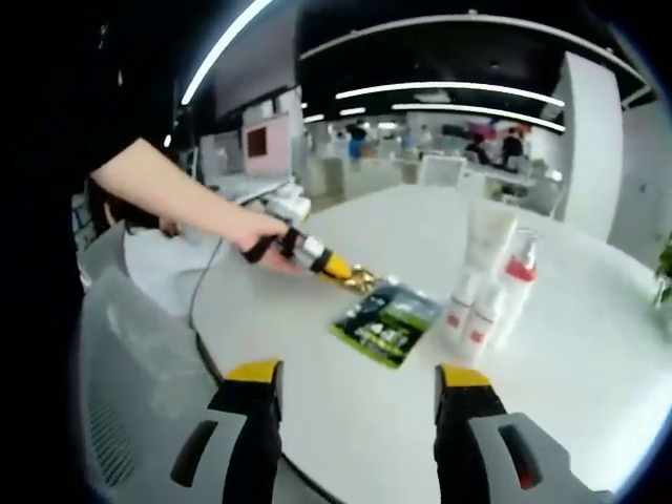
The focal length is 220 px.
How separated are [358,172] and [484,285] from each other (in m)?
2.809

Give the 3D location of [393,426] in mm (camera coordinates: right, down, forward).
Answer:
(45, 169, 181)

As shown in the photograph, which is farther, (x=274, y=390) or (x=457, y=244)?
(x=457, y=244)

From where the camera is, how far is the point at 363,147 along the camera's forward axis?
2.816 m

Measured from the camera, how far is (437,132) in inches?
133.34

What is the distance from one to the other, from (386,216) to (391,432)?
0.626 metres

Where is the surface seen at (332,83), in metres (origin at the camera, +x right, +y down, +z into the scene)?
(-0.359, -3.741, 3.532)

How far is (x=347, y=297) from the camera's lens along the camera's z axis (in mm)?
371

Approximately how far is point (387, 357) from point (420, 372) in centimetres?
4.6

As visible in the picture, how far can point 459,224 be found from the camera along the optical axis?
2.083 ft

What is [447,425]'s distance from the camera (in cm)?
6.7

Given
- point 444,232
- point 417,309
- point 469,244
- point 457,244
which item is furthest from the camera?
point 444,232

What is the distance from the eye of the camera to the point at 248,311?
0.349 meters

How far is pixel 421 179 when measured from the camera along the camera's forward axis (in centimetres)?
169.9

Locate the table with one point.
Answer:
(588, 368)

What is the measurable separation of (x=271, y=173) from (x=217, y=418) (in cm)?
82.0

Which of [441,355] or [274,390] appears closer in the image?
[274,390]

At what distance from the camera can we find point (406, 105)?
133.97 inches
